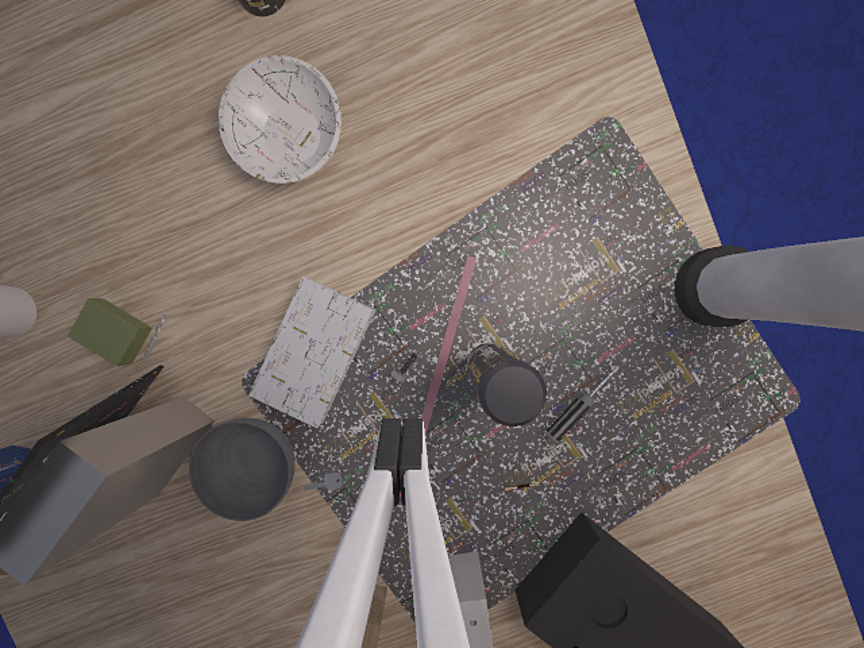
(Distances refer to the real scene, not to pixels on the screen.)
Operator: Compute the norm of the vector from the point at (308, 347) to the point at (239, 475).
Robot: 17.9 centimetres
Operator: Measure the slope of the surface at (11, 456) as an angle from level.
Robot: 90°
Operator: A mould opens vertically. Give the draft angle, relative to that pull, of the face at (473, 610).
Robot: 90°
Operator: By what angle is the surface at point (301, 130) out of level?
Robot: 0°
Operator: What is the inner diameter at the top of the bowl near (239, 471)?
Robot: 10.6 centimetres
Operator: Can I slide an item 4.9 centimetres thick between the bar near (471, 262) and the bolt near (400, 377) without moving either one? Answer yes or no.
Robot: no
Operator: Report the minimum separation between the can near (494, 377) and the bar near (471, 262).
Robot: 2.2 centimetres
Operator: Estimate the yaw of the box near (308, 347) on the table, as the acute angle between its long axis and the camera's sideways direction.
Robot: 64°
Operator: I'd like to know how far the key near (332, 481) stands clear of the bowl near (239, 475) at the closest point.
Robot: 2.4 centimetres
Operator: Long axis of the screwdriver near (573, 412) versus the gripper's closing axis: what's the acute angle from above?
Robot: 48°
